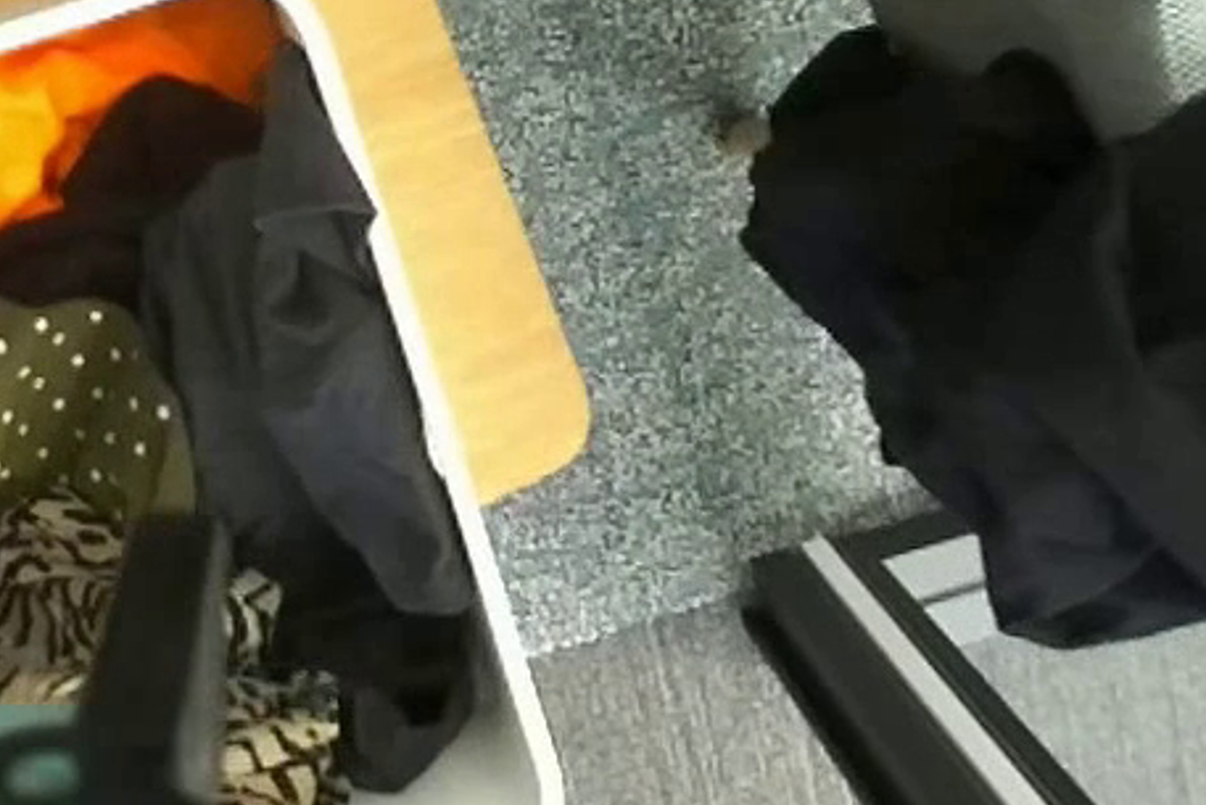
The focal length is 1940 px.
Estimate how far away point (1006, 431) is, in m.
0.546
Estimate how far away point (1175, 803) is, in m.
1.561
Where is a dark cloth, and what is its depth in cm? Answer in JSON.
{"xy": [262, 299], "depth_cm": 54.9}
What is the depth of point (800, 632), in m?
1.334
